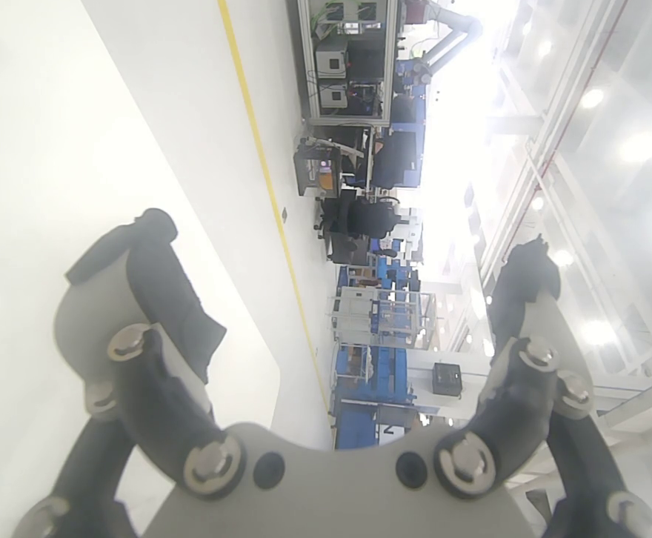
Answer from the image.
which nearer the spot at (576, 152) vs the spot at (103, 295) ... the spot at (103, 295)
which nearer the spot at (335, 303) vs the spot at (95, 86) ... the spot at (95, 86)
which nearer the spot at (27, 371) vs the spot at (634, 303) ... the spot at (27, 371)
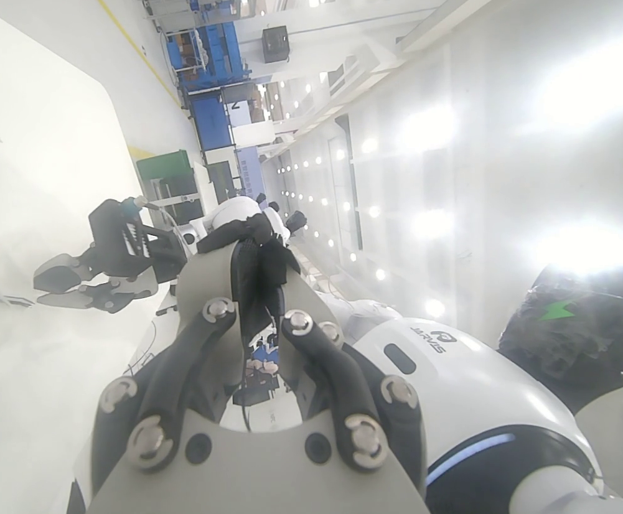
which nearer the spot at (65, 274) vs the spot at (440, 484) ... the spot at (65, 274)
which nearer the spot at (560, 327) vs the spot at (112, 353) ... the spot at (112, 353)
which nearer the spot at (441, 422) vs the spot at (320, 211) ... the spot at (441, 422)
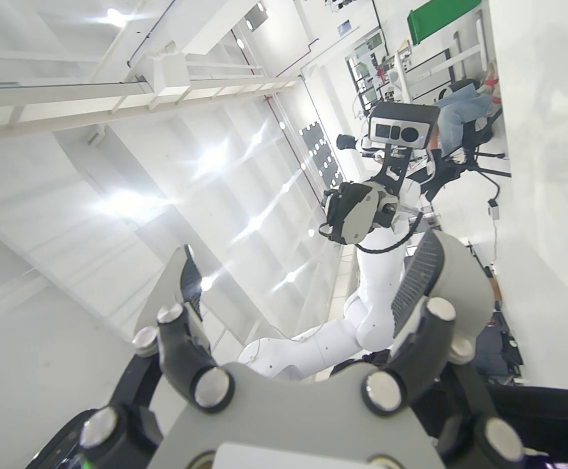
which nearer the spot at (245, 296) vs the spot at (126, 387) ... the spot at (126, 387)
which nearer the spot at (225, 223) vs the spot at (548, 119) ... the spot at (548, 119)
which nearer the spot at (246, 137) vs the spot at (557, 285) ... the spot at (557, 285)
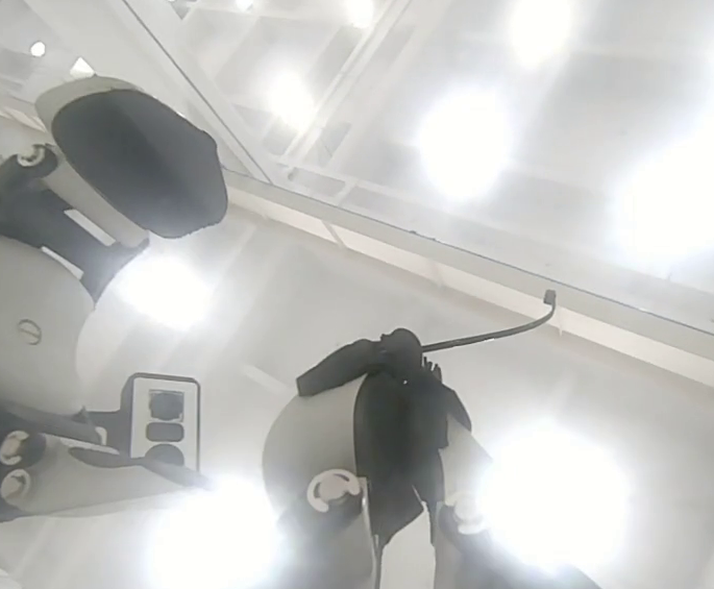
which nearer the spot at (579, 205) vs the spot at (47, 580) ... the spot at (579, 205)
